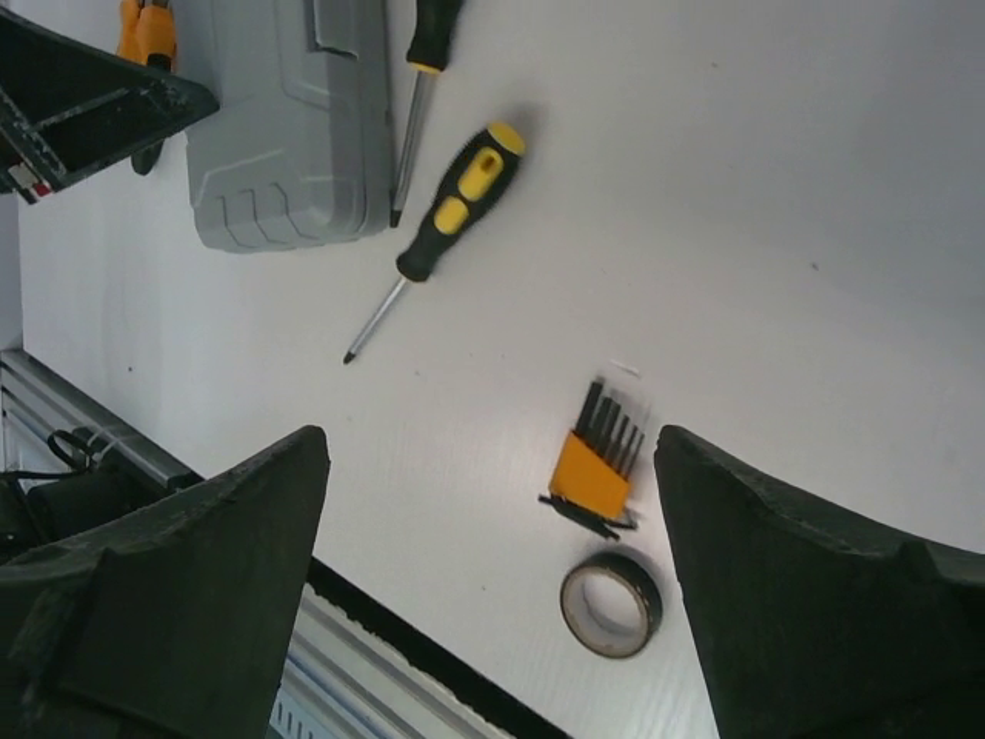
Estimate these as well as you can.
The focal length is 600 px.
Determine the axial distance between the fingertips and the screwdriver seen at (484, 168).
138 millimeters

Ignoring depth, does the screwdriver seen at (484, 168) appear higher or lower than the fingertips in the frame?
Higher

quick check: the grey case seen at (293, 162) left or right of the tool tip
Left

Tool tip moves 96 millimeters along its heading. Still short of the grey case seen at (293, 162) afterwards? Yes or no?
Yes

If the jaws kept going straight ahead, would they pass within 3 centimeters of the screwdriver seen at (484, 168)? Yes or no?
Yes

